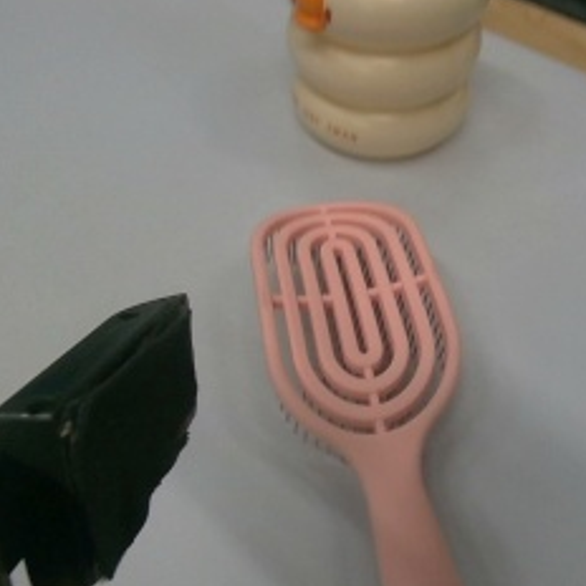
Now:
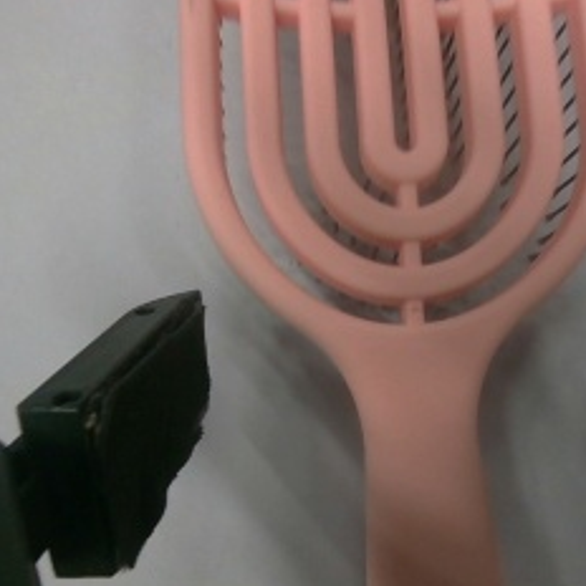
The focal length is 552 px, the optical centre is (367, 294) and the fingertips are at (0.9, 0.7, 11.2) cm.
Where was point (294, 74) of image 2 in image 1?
[309, 327]
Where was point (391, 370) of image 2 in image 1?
[374, 457]
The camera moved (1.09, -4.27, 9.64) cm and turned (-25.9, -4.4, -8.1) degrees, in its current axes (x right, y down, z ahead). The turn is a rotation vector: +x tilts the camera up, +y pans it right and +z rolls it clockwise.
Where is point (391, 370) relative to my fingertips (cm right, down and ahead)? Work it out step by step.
Same point in image 1: (374, 457)
Lens distortion: small
With the camera's turn undone = (374, 457) rotated by (25.9, 4.4, 8.1) degrees = (411, 205)
Shift in y = 205 − 370 = -165 px
Pixels from centre = 205 − 294 = -89 px
Depth = (focal length × move down − pixels from centre × move ahead) / shift = (552 × (-4.27) − (-89) × 9.64) / (-165) = (-2357.04 − (-857.96)) / (-165) = -1499.08 / (-165) = 9.1 cm
Right of the camera = (x − centre x) × depth / focal length = (391 − 367) × 9.1 / 552 = 0.4 cm
Down from the camera = (y − centre y) × depth / focal length = (370 − 294) × 9.1 / 552 = 1.3 cm
Offset = (right, down, depth) − fingertips = (0.4, 1.3, 9.1) − (0.9, 0.7, 11.2) = (-0.5, 0.6, -2.1) cm
Between the fingers? yes
